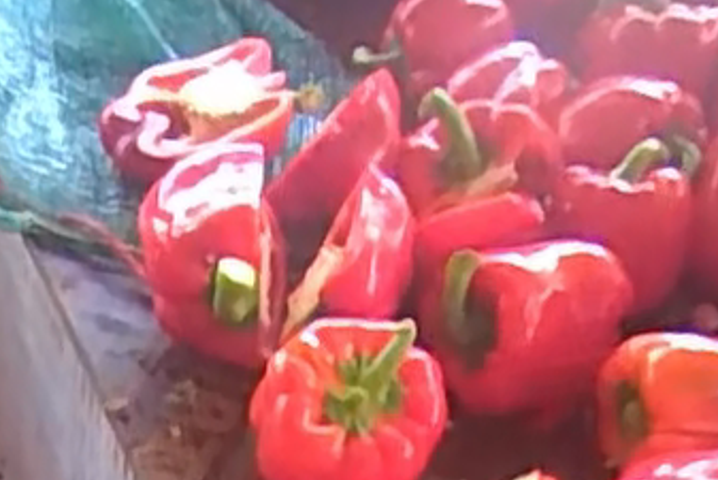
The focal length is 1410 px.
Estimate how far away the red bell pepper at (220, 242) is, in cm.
68.7
